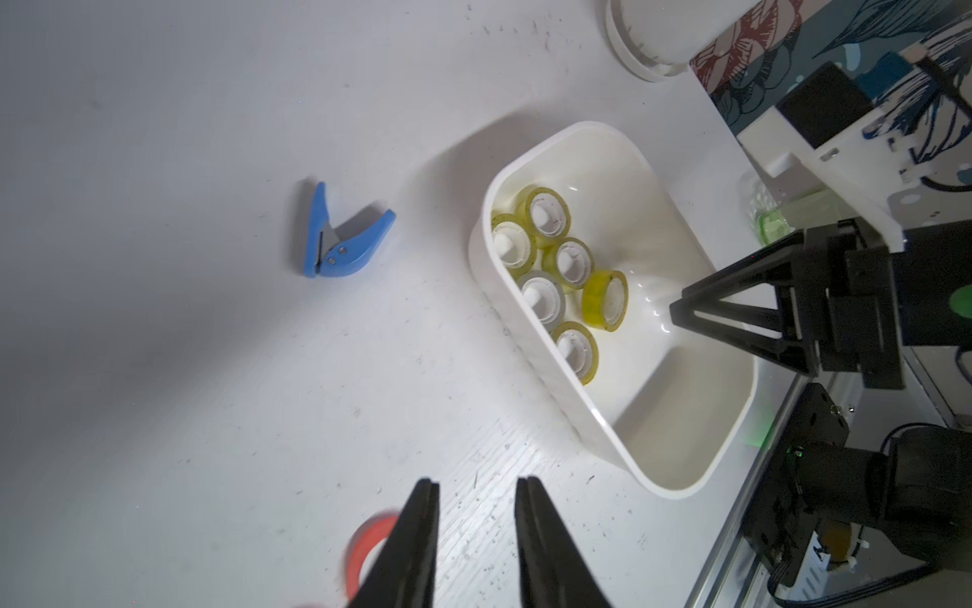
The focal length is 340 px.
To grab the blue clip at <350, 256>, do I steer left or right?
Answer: To bring the tool in line with the blue clip at <350, 256>, nudge it left.
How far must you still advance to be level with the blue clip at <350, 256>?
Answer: Counting only the direction the gripper points, the blue clip at <350, 256> is ahead of the jaw tips by 0.145 meters.
